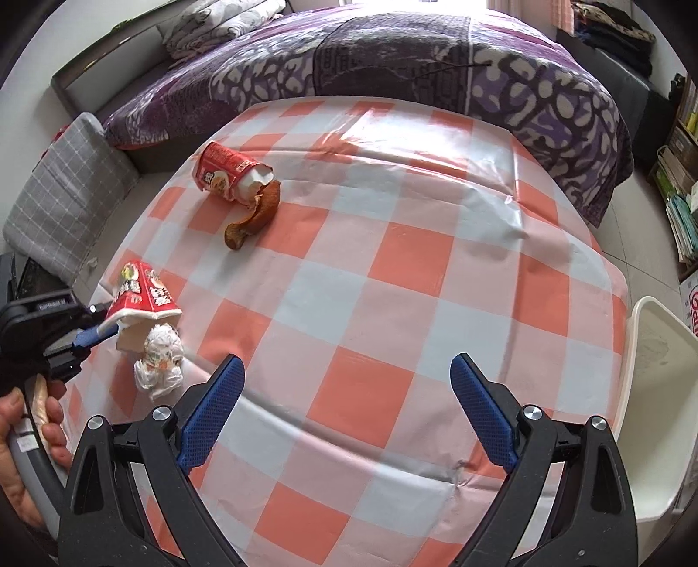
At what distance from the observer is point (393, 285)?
199 mm

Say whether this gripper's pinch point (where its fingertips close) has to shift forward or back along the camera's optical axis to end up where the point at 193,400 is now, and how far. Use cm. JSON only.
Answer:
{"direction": "back", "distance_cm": 5.2}

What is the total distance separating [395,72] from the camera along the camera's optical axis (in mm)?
315

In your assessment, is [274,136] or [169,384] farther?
[274,136]

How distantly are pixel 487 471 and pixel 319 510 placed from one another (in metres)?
0.115

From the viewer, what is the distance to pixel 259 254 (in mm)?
235

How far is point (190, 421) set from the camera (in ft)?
0.221

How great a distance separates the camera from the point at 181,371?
0.187m

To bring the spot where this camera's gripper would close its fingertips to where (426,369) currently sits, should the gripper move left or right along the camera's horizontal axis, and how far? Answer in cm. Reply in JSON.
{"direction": "right", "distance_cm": 5.0}

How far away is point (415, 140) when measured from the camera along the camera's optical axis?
26.3 cm

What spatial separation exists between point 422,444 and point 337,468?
0.188 ft

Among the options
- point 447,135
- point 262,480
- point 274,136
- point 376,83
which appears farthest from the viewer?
point 376,83

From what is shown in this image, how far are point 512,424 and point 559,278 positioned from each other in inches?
6.71

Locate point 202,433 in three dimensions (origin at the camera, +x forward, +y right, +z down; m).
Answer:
(0.071, -0.050, 0.050)

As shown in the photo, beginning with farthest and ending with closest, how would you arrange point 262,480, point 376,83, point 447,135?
1. point 376,83
2. point 447,135
3. point 262,480

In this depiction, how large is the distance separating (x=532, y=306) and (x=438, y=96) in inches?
13.28

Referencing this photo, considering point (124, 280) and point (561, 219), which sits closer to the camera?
point (124, 280)

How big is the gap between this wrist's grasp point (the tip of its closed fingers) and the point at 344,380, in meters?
0.053

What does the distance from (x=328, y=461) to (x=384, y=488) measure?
41 mm

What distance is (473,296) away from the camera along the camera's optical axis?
182 millimetres

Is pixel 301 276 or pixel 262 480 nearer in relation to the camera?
pixel 262 480

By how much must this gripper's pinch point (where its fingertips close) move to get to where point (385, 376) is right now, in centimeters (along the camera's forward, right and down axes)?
(4.2, 2.3, 2.4)

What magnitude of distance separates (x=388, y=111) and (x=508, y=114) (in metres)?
0.183

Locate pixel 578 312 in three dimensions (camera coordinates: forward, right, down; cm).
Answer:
(15.8, 18.6, 2.3)

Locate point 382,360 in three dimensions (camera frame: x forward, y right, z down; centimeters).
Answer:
(17.6, 2.2, 5.1)

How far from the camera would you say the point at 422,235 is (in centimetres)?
21.2

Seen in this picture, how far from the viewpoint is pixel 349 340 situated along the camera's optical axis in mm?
187
